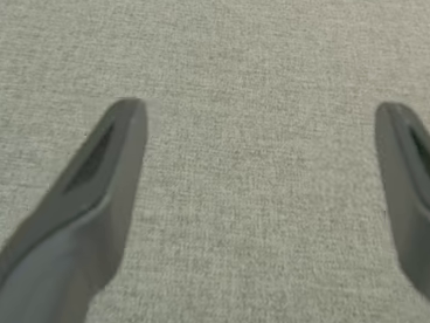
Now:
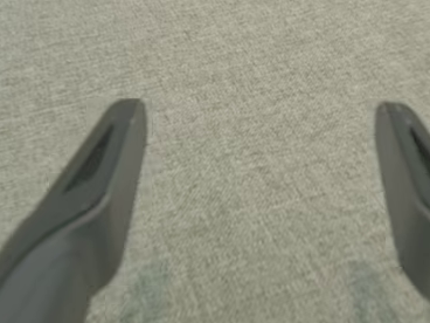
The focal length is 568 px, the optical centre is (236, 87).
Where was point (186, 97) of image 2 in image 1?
out of view
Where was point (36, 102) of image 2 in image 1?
out of view
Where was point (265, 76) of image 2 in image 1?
out of view
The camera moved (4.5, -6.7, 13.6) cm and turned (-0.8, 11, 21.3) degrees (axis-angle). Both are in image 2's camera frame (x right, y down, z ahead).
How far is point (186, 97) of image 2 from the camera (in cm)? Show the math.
Match in image 1: out of view, so can't triangulate
Depth ~ 17.5 cm
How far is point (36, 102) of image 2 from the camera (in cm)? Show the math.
Match in image 1: out of view, so can't triangulate
Depth ~ 17.5 cm
